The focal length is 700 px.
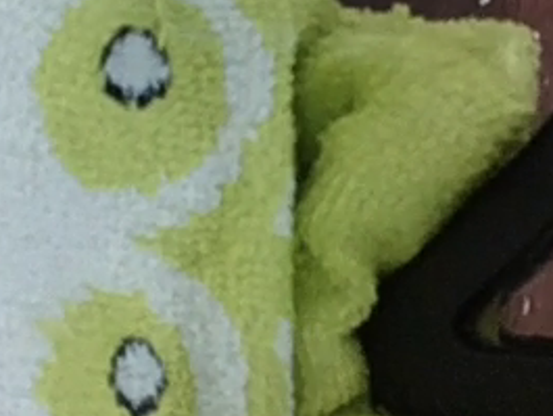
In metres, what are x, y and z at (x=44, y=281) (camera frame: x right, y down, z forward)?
(-0.024, 0.008, 0.071)

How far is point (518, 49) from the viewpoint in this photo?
86mm

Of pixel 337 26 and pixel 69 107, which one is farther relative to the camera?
pixel 337 26

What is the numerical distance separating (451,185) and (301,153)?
0.068 ft

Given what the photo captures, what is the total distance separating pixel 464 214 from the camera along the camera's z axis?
0.085 metres

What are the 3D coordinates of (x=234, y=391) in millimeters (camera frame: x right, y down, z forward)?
(-5, 22, 84)

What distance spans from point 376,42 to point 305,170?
1.9 cm

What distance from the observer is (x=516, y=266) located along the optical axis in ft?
0.262

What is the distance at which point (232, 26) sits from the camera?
0.086 metres

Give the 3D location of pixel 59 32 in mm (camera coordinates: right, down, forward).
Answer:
(-24, -19, 73)

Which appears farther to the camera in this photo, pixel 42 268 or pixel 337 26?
pixel 337 26

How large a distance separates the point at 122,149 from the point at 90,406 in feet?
0.093

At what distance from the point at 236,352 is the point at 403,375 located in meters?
0.022

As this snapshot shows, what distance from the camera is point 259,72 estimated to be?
8.7 cm

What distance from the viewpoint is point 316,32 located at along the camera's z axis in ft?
0.309

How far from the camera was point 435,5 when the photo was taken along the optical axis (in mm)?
131

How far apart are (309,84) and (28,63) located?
0.038m

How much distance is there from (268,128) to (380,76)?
0.053 ft

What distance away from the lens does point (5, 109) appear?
0.070 meters

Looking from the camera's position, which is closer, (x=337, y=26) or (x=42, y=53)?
(x=42, y=53)

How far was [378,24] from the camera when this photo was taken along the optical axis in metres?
0.095
